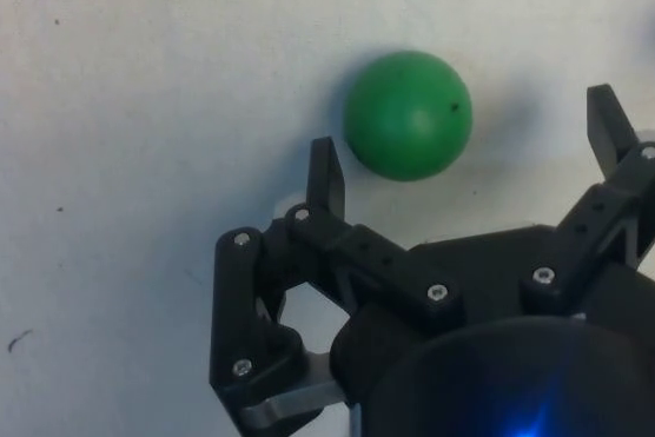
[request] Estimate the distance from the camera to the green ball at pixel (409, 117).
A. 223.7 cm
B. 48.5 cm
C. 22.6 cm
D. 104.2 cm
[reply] C
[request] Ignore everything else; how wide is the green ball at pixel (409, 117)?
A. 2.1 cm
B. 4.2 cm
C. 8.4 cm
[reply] B
